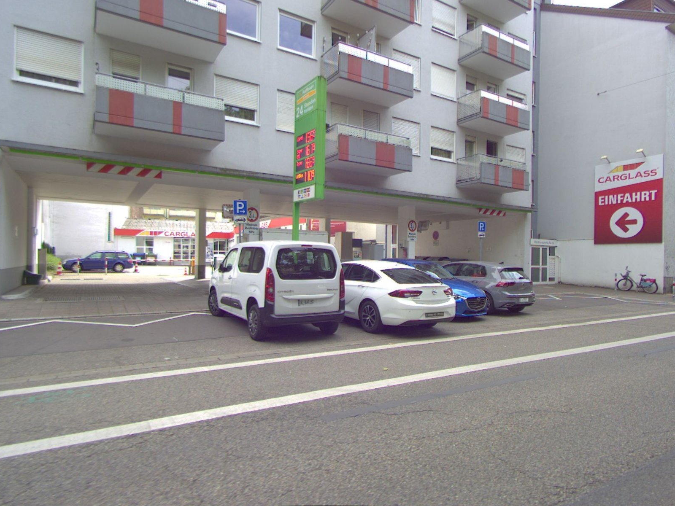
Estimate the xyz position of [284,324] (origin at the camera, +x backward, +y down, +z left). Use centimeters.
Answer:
(-909, 151, 117)

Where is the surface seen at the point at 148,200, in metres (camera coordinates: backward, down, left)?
(-20.49, -2.52, 9.41)

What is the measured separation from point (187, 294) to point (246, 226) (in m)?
3.60

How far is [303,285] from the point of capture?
25.3 ft

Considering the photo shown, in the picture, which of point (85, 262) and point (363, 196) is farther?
point (85, 262)

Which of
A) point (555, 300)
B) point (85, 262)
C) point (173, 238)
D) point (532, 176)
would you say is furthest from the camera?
point (173, 238)

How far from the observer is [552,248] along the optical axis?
79.5 feet

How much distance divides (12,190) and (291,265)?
11002 millimetres

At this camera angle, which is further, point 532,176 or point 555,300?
point 532,176

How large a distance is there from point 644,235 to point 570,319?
43.5 feet

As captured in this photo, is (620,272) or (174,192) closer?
(174,192)

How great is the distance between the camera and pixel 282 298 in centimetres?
753

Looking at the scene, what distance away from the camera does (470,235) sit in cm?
2548

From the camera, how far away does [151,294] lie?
12.3 m

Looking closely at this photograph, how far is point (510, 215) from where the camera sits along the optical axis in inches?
915

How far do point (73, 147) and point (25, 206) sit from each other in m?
6.67

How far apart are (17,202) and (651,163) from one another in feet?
87.5

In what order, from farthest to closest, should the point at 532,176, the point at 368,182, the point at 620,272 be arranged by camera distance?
the point at 532,176, the point at 620,272, the point at 368,182

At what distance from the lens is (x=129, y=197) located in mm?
19466

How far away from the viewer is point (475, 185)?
67.0 ft

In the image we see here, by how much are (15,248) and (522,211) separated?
22696 millimetres

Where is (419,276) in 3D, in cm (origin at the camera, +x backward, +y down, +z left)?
(-862, 47, -169)

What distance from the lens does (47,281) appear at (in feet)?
51.5
